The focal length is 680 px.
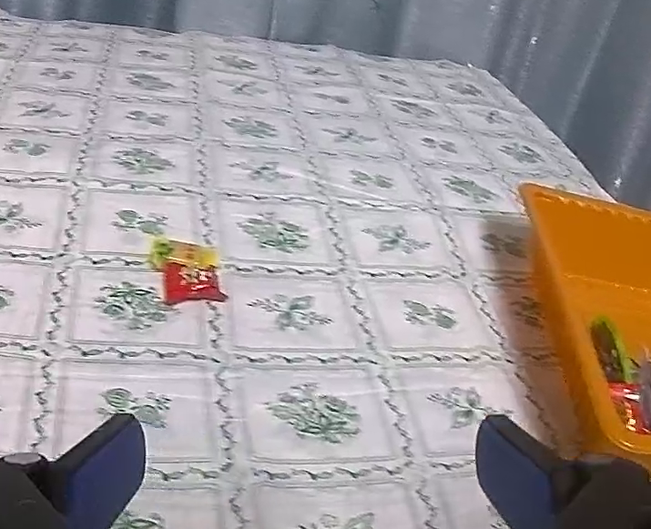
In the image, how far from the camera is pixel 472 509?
0.348m

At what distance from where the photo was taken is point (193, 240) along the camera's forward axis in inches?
19.18

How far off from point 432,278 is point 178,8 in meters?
0.560

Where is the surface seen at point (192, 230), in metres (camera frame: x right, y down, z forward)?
(-0.098, -0.025, 0.497)

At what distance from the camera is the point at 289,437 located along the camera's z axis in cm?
36.7

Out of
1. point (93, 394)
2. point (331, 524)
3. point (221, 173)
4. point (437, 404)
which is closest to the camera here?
point (331, 524)

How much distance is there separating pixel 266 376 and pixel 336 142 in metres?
0.323

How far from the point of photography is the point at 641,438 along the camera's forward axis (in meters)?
0.328

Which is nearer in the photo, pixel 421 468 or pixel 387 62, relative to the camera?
pixel 421 468

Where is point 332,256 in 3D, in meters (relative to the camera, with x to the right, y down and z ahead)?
(0.005, -0.006, 0.511)

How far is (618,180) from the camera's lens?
3.681ft

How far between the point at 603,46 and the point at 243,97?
27.53 inches

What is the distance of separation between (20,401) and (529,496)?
0.305 metres

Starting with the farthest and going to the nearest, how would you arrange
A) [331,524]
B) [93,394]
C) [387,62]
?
1. [387,62]
2. [93,394]
3. [331,524]

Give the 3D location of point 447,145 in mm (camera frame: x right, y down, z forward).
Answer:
(130, -127, 711)

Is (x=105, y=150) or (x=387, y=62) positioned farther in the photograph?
(x=387, y=62)

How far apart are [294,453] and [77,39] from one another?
61.2 centimetres

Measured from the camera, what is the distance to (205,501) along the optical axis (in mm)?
321

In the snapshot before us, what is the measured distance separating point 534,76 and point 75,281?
0.907 m

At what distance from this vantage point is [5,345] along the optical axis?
1.208 ft

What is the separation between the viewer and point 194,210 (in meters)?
0.516

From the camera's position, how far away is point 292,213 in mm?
543

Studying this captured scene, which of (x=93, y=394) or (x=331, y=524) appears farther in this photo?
(x=93, y=394)
